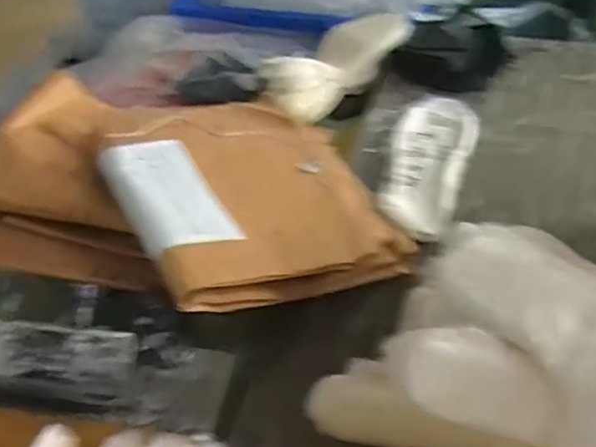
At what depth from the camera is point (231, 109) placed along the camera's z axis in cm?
86.0

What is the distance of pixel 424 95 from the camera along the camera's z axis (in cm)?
91.6

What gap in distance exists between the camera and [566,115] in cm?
91.9

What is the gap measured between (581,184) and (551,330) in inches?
16.37

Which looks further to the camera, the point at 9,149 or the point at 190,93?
the point at 190,93

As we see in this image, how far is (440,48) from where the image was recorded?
975mm

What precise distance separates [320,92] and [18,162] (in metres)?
0.446

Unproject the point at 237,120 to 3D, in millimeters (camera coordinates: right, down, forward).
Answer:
(-83, -142, 844)

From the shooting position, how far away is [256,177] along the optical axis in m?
0.747

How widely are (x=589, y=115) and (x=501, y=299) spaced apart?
58.1 centimetres

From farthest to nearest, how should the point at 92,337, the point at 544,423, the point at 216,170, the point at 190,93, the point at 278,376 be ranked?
the point at 190,93 → the point at 216,170 → the point at 278,376 → the point at 92,337 → the point at 544,423

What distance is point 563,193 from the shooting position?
765 mm

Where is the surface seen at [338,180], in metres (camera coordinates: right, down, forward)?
(0.050, -0.055, 0.770)

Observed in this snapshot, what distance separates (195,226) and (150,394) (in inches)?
7.03

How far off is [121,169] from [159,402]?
27.0 cm

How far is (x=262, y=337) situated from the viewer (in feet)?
2.074

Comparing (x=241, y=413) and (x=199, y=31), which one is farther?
(x=199, y=31)

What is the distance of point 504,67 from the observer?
39.39 inches

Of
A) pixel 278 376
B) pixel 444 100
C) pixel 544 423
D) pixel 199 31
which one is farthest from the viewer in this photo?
pixel 199 31

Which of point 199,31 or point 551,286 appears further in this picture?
point 199,31

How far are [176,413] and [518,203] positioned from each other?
0.471m

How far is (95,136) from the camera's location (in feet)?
2.548

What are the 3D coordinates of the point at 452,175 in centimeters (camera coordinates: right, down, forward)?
(19.9, -6.2, 79.0)
